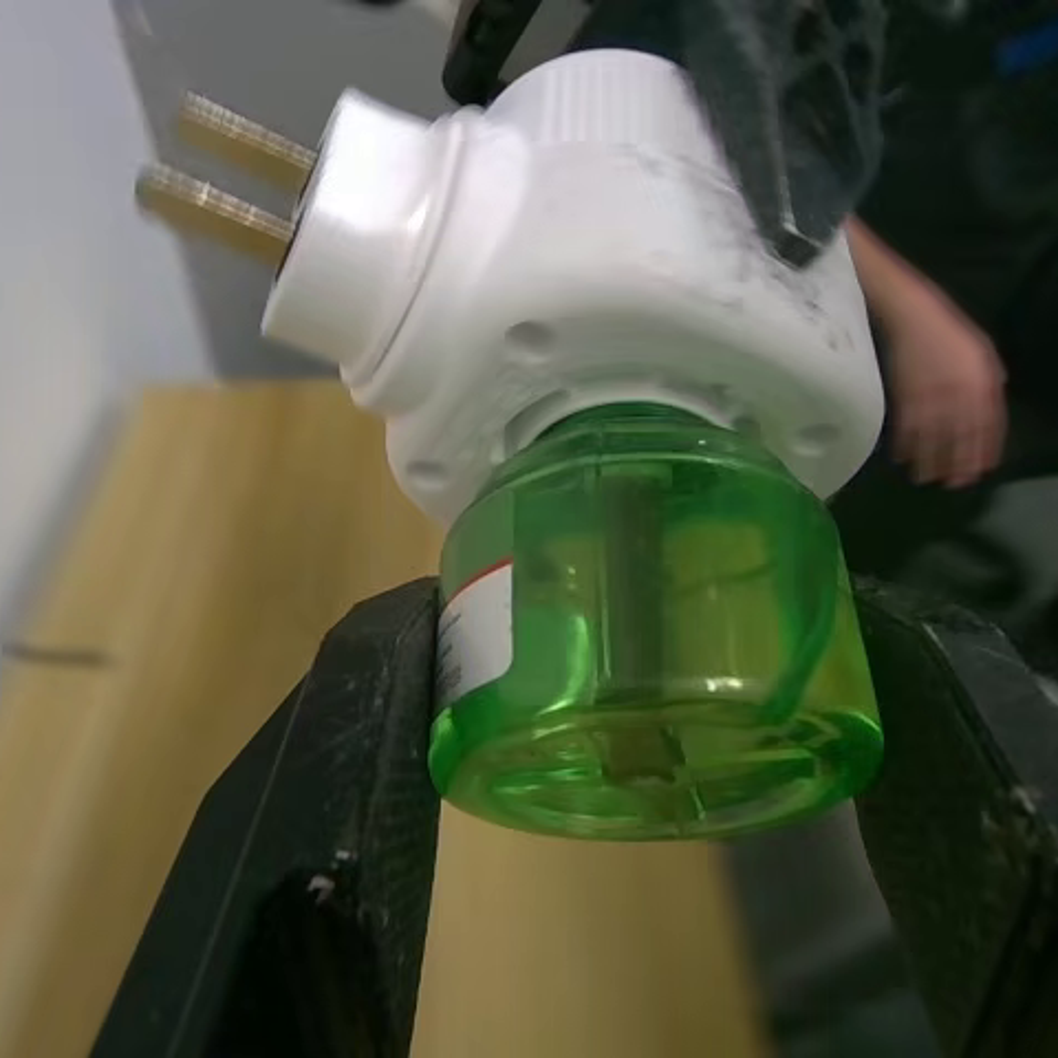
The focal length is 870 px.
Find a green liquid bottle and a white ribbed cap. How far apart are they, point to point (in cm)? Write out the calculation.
Green liquid bottle: at (657, 677), depth: about 6.4 cm
White ribbed cap: at (369, 208), depth: about 8.1 cm
Gap across the image: about 4.8 cm
Depth gap = 8.1 - 6.4 = 1.7 cm
Total distance = sqrt(gap across the image^2 + depth gap^2) = sqrt(4.8^2 + 1.7^2) = 5.1 cm
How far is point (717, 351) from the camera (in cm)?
8.2
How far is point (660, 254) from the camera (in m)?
0.08
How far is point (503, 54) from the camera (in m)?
0.14
